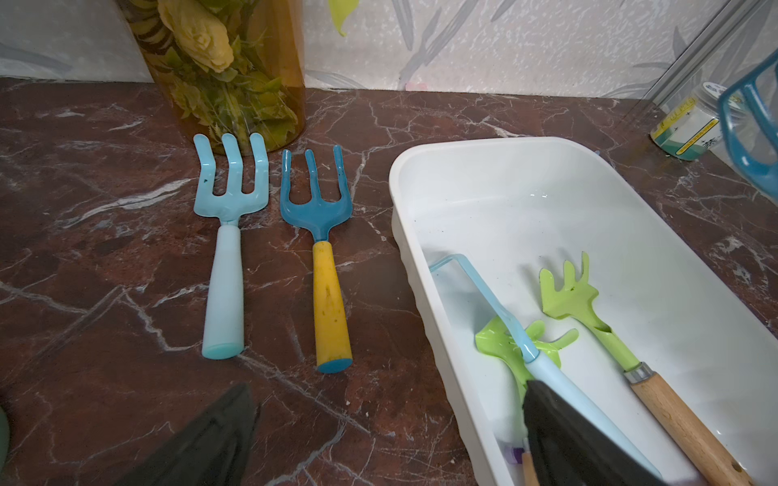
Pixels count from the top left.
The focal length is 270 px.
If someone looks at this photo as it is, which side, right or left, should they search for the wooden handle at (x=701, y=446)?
right
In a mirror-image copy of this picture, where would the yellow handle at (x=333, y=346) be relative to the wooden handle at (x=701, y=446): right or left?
right
